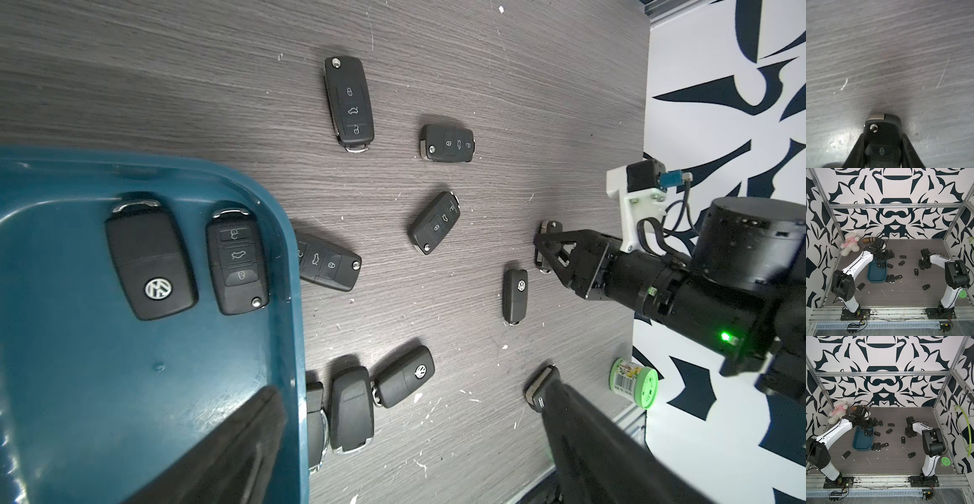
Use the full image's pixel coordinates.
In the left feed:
finger-to-storage box located at 108,370 gap ... 20.3 centimetres
